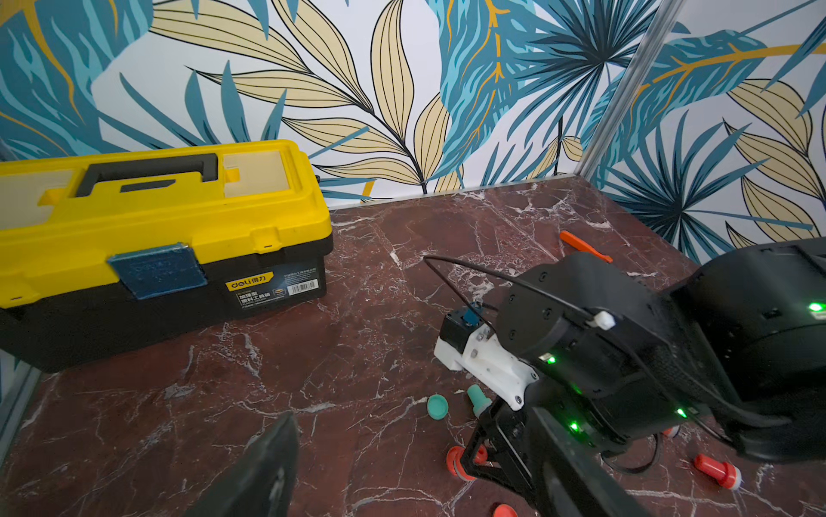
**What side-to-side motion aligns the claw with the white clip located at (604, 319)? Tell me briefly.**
Close to 9.7 cm to the right.

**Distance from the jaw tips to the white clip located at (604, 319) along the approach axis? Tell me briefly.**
Approximately 5.5 cm.

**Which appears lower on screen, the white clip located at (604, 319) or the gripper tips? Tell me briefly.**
The gripper tips are lower in the photo.

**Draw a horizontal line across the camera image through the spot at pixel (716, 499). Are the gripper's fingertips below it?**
No.

